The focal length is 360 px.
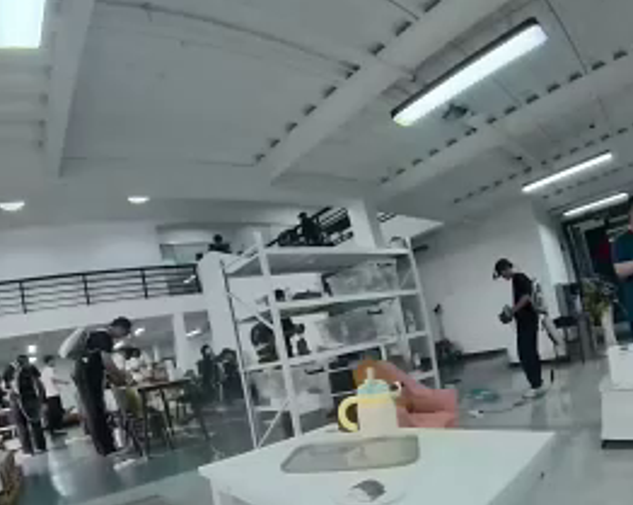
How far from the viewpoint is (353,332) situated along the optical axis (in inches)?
129.18

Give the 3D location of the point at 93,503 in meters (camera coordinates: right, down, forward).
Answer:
(-1.443, 1.687, 1.747)

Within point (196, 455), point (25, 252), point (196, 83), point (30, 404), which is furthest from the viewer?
point (25, 252)

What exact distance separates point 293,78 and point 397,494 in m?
2.690

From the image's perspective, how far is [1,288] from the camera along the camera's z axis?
385.4 cm

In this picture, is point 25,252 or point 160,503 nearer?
point 160,503

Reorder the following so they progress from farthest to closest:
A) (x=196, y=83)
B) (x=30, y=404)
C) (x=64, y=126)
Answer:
(x=30, y=404)
(x=196, y=83)
(x=64, y=126)

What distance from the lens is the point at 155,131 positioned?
2.683 m

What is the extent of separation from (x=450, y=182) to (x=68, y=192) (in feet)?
15.336

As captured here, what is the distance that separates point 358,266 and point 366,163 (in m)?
1.297

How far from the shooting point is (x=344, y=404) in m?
1.130

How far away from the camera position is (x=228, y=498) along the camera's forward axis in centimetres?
92.4

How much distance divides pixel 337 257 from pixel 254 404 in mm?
1476

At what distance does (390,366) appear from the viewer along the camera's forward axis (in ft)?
9.375

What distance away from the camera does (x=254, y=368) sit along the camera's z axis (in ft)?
9.033

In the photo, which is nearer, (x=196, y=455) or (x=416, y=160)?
(x=196, y=455)

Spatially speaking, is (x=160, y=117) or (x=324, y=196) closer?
(x=160, y=117)

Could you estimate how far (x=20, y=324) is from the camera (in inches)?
151.30

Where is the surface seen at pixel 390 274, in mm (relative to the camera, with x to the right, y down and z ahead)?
(703, 194, 3690)

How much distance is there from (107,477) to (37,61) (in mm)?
3135

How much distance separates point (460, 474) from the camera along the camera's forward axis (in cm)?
69.0

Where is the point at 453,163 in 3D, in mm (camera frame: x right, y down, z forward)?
(1556, -1032, 4462)

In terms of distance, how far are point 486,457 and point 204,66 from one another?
8.116 feet
